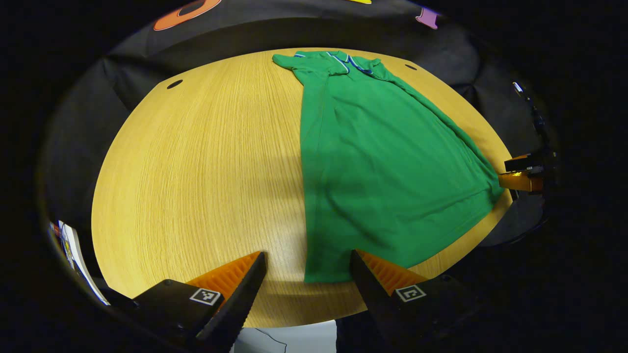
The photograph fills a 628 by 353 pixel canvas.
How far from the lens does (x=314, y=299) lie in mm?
113

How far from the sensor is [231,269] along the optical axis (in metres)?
0.086
